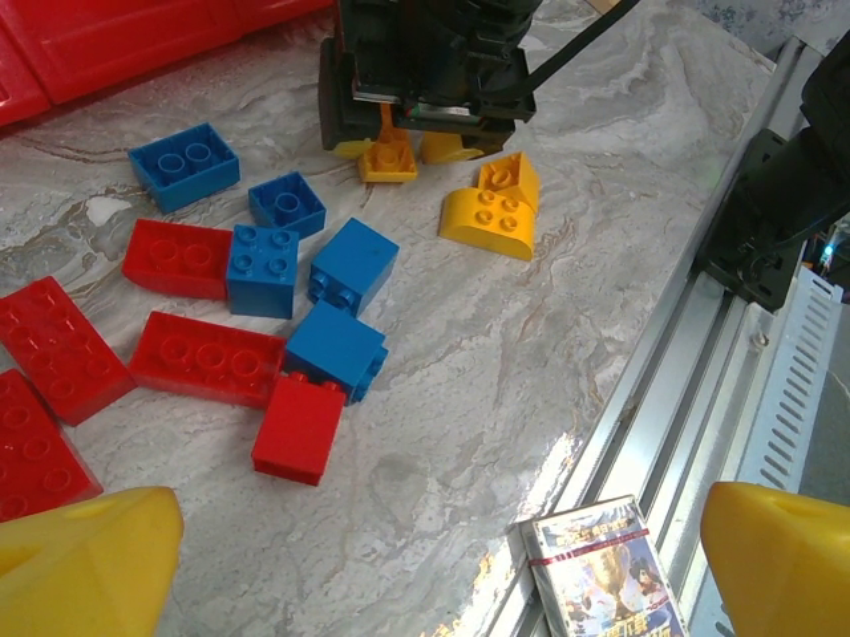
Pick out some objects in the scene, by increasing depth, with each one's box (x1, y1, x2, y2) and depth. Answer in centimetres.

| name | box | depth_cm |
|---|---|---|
| red toy brick | [0, 370, 102, 522] | 20.7 |
| red toy brick | [0, 277, 135, 426] | 22.7 |
| red toy brick | [252, 373, 347, 486] | 23.0 |
| red toy brick | [129, 312, 286, 409] | 24.1 |
| blue toy brick | [284, 301, 388, 403] | 24.9 |
| blue toy brick | [226, 226, 299, 318] | 25.2 |
| red toy brick | [122, 219, 232, 300] | 26.0 |
| blue toy brick | [308, 219, 398, 316] | 27.1 |
| red plastic bin | [0, 0, 243, 102] | 27.5 |
| blue toy brick | [129, 123, 240, 214] | 28.1 |
| blue toy brick | [248, 171, 327, 239] | 29.6 |
| yellow toy brick | [332, 139, 376, 159] | 30.2 |
| yellow toy brick | [440, 188, 535, 260] | 32.3 |
| yellow toy brick | [420, 131, 483, 165] | 33.8 |

